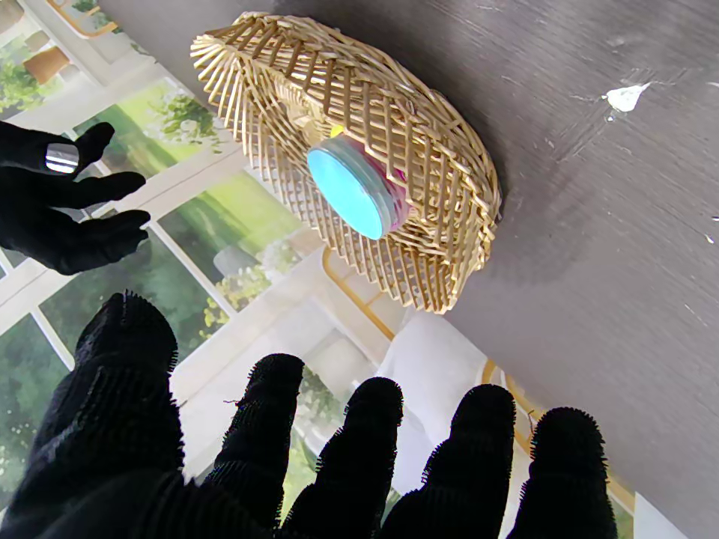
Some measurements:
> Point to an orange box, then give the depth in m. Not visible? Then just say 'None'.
None
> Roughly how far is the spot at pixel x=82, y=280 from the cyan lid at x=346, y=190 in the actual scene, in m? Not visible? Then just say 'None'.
0.508 m
